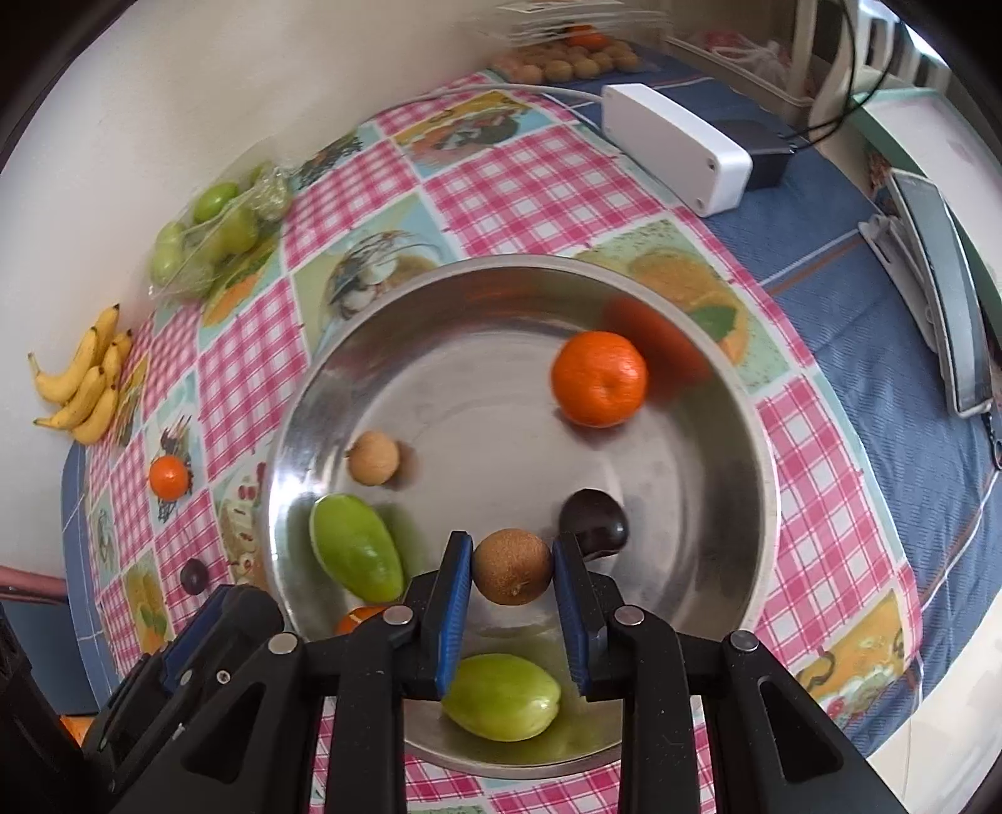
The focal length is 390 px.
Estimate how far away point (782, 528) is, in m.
0.142
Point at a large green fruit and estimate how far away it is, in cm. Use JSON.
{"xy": [352, 543], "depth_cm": 15.5}
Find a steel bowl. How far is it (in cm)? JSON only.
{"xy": [446, 363], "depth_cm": 19.6}
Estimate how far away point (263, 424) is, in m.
0.224
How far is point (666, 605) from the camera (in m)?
0.147
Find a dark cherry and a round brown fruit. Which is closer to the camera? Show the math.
Dark cherry: at (589, 515), depth ≈ 14.3 cm
Round brown fruit: at (513, 563), depth ≈ 11.2 cm
Compare the depths: 11.2 < 14.3
Closer: round brown fruit
